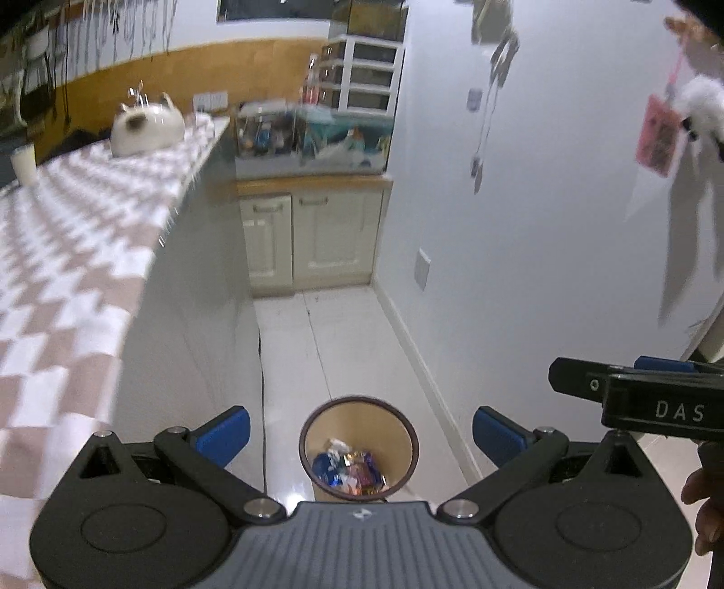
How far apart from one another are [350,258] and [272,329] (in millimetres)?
428

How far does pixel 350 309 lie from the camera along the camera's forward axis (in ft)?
4.509

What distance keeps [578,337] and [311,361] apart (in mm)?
855

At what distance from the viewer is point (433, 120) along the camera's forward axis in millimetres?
809

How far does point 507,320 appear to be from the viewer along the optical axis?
67.4 cm

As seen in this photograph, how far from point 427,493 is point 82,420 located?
0.888 m

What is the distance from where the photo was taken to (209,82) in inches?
43.98

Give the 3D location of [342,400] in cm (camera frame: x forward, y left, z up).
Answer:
(72.9, 4.1, -15.4)

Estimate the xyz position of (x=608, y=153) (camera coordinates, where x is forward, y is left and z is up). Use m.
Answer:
(0.352, -0.372, 0.265)

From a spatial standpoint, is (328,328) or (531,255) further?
(328,328)

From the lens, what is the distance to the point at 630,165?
32.2 cm

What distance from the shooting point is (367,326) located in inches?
51.51

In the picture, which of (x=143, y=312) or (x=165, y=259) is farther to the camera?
(x=165, y=259)

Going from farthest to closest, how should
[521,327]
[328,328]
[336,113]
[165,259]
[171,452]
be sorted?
[328,328], [336,113], [521,327], [165,259], [171,452]

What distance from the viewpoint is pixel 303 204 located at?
1.131m

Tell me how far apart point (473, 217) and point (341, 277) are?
771 millimetres

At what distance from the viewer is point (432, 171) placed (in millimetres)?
878
